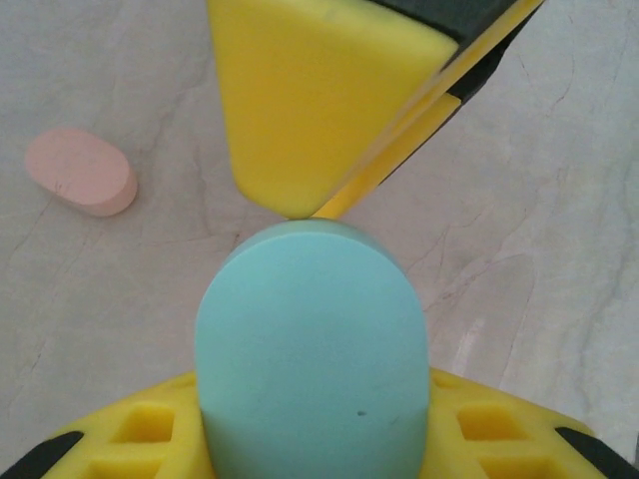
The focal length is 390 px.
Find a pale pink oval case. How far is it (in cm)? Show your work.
Pixel: (70, 162)
Edges: (64, 200), (101, 139)
Apparent span = √((101 - 64)² + (200 - 139)²) = 71 px
True span ≈ 4.0 cm
Distance from the camera = focal length · true span / apparent span = 390 · 4.0 / 71 = 22.0 cm
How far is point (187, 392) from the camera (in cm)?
7.3
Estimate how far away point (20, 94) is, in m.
0.25
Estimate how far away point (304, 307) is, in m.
0.06
